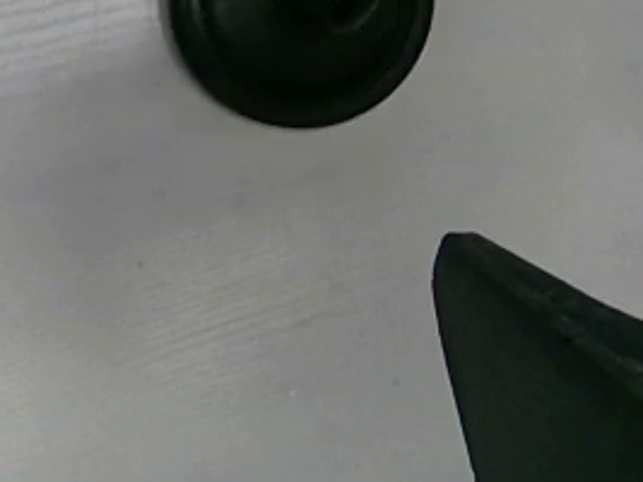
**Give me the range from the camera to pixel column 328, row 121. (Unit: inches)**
Depth: 8.5 in.

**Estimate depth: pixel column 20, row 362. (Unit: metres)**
Its depth is about 0.319 m.

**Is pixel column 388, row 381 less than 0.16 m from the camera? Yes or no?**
no

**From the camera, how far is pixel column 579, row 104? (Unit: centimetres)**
Pixel column 579, row 104 sits about 34.3 cm away.

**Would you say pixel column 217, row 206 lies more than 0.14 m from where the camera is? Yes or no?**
yes

